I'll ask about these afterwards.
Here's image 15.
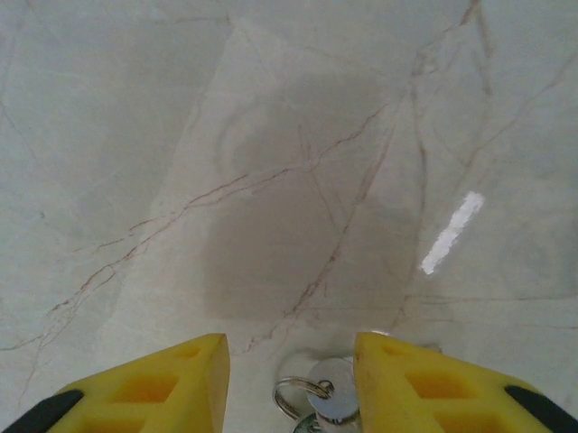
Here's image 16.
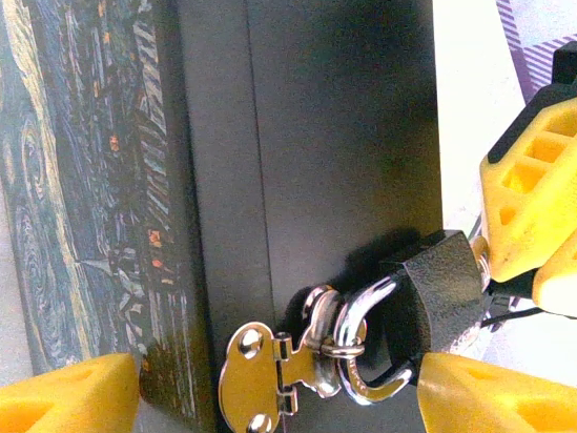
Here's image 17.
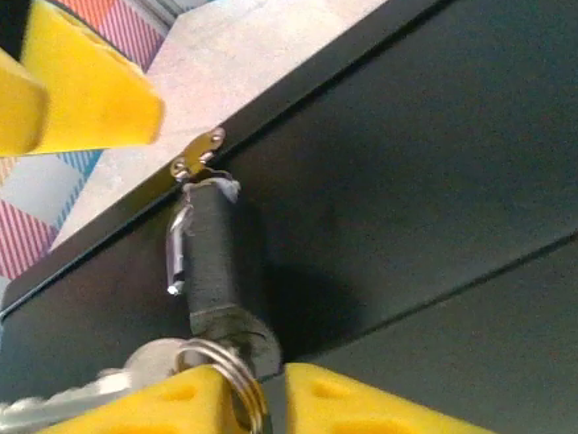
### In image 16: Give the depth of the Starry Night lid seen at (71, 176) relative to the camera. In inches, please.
roughly 4.4 inches

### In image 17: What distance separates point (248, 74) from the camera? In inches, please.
roughly 21.3 inches

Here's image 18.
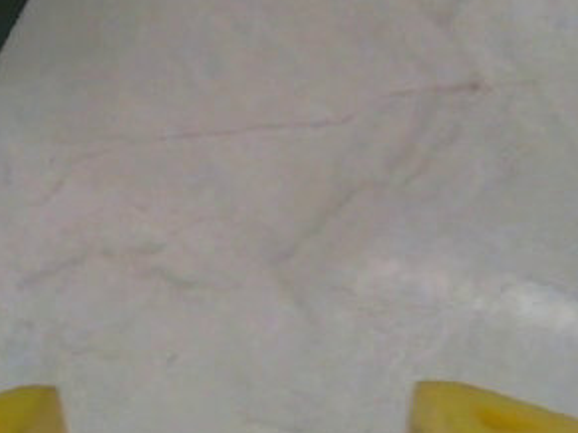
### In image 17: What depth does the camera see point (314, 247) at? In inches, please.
roughly 4.8 inches

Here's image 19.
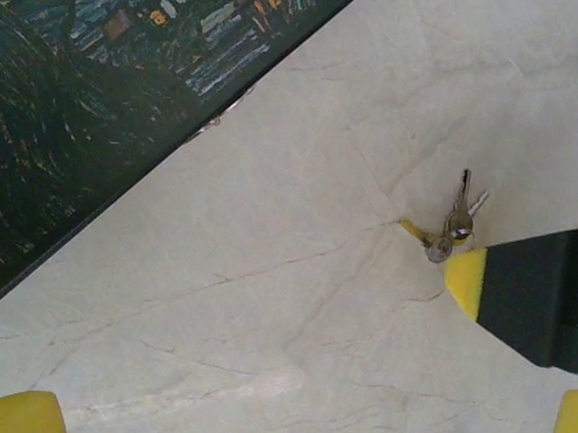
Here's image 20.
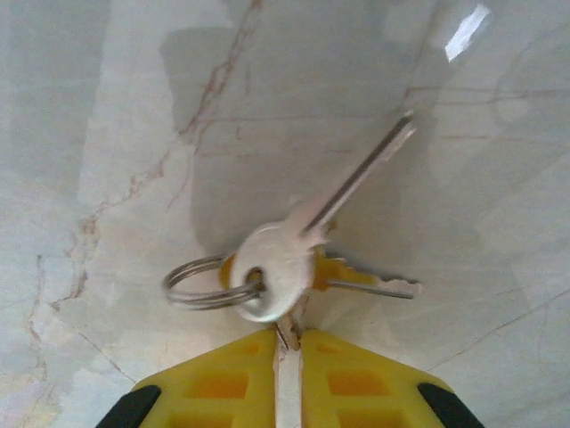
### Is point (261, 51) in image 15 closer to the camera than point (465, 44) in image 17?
yes

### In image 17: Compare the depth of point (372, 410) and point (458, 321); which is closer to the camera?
point (372, 410)

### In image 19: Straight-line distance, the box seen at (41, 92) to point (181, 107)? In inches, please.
roughly 1.3 inches

